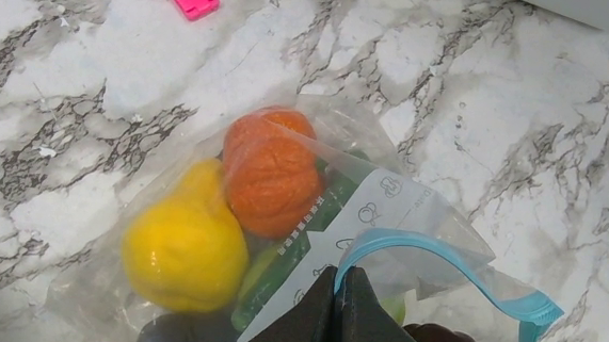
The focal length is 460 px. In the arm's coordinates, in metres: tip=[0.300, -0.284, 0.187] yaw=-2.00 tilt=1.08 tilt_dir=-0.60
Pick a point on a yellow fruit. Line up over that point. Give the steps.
Yellow fruit: pixel (182, 247)
Going straight down, the gripper lands at: (271, 290)
Offset right in the picture: about -0.055 m
Offset up in the picture: about 0.021 m
Picture right, in the arm's axes = (cos(yaw), sin(yaw)) = (cos(-2.00), sin(-2.00)) = (-0.416, -0.909)
Picture up, in the arm's axes = (-sin(yaw), cos(yaw)) = (0.909, -0.416)
Move = offset right * picture right + offset up * picture up = -0.055 * (-0.416, -0.909) + 0.021 * (0.909, -0.416) = (0.042, 0.041) m
Target = tip + move = (0.300, -0.284) + (0.042, 0.041) = (0.342, -0.243) m
Distance to move = sqrt(0.042^2 + 0.041^2) = 0.059 m
Lined up before the move (within 0.02 m)? 0.059 >= 0.02, so no
